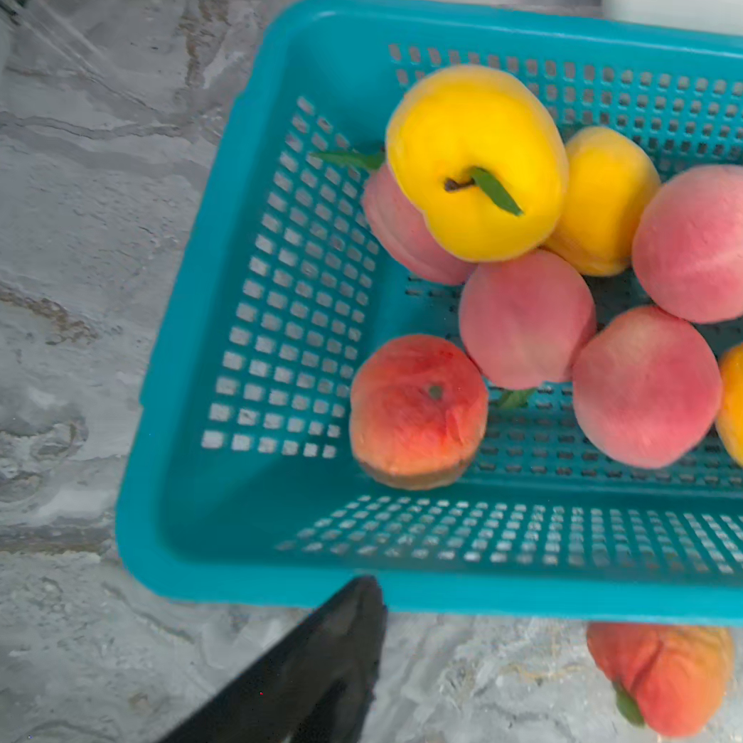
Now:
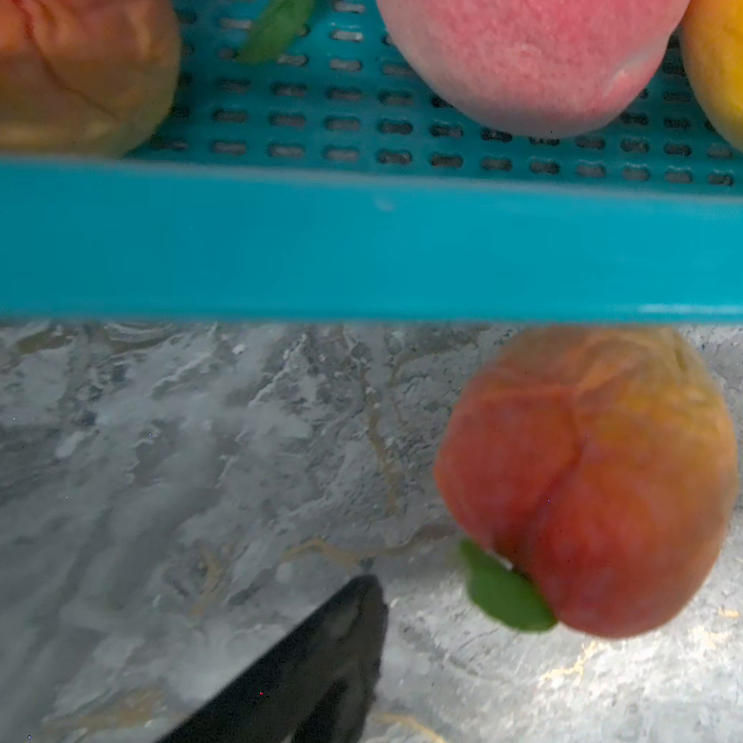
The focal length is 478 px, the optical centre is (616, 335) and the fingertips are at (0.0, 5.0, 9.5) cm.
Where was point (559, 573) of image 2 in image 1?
[647, 699]
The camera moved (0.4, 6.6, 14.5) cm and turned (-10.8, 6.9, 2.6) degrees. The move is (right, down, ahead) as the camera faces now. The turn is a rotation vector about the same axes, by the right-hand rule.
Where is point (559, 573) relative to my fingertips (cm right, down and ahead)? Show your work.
Same point in image 1: (647, 699)
Lens distortion: small
With the camera's turn undone = (647, 699) rotated by (10.8, -6.9, -2.6) degrees = (602, 572)
Parallax in x = 602 - 559 = 43 px
Pixels from centre = 602 - 616 = -14 px
Depth = (focal length * move right - pixels from centre * move ahead) / parallax = (478 * 0.4 - (-14) * 14.5) / 43 = (191.2 - (-203)) / 43 = 394.2 / 43 = 9.2 cm
Right of the camera: about -1.1 cm
Down from the camera: about 4.3 cm
Offset = (right, down, depth) - fingertips = (-1.1, 4.3, 9.2) - (0.0, 5.0, 9.5) = (-1.1, -0.7, -0.3) cm
Between the fingers? yes
